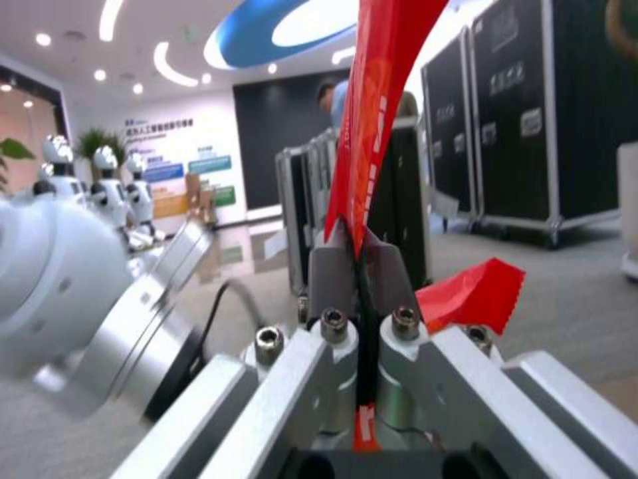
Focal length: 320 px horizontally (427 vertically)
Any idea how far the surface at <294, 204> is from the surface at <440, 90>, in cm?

177.1 centimetres

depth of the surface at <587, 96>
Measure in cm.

202.0 centimetres

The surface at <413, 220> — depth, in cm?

158.4 centimetres

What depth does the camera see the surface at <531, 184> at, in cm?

216.6 centimetres

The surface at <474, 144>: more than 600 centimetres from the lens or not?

no

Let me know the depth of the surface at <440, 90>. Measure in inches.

114.5 inches

